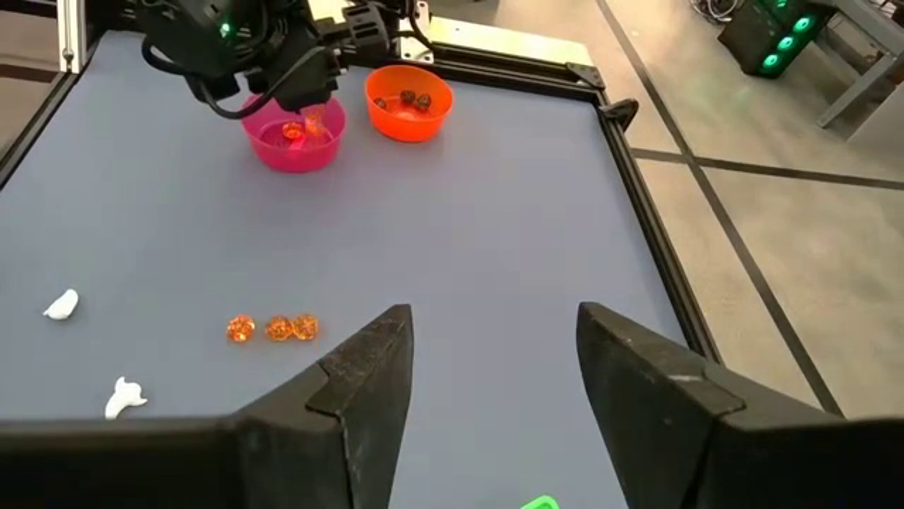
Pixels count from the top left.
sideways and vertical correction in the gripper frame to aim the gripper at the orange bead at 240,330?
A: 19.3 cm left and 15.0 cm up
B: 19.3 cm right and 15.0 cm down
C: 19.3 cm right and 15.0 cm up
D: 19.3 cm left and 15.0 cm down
D
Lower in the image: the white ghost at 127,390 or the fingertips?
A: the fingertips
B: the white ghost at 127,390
B
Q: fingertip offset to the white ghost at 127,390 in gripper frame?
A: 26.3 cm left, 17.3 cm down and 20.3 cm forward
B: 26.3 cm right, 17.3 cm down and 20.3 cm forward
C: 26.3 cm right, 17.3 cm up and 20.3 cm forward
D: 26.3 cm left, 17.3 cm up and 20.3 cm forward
A
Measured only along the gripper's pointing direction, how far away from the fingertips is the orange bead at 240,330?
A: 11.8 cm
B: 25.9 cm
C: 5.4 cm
B
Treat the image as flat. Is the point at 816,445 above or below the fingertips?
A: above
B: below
B
